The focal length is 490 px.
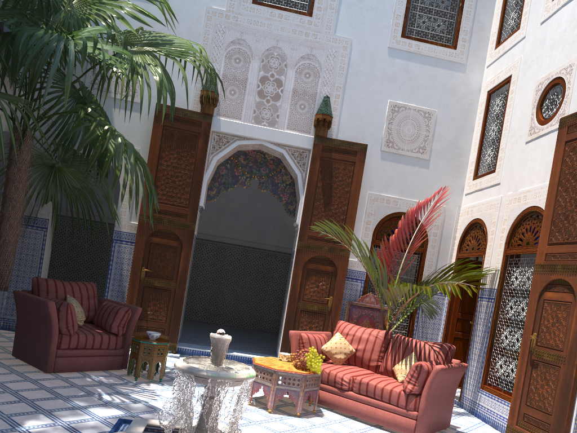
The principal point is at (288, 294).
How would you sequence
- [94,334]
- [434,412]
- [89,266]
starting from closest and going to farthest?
1. [434,412]
2. [94,334]
3. [89,266]

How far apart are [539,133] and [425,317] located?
2.18 meters

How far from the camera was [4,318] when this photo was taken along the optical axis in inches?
198

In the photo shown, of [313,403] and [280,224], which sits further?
[280,224]

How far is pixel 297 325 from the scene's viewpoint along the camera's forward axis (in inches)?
209

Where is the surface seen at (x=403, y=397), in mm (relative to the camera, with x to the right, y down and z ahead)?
(826, 736, 3540)

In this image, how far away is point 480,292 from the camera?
4.81m

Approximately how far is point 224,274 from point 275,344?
190 cm

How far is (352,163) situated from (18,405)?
12.7ft

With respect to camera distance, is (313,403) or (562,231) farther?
(313,403)

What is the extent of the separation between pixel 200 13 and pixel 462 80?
291cm

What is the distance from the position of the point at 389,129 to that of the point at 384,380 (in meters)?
2.96

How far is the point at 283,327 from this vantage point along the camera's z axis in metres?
5.35

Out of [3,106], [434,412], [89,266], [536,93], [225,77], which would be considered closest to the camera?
[3,106]

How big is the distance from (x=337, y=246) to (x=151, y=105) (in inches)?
95.3

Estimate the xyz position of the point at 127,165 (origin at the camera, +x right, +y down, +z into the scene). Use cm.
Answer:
(-141, -113, 433)

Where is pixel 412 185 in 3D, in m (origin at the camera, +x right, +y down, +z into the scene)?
(1.37, -1.21, 5.46)

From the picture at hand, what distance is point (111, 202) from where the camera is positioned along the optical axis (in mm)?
4752

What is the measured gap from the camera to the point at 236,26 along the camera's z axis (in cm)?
516

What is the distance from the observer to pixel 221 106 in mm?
5176

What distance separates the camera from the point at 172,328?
5146mm

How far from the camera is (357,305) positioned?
5.34 metres

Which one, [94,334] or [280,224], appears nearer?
[94,334]
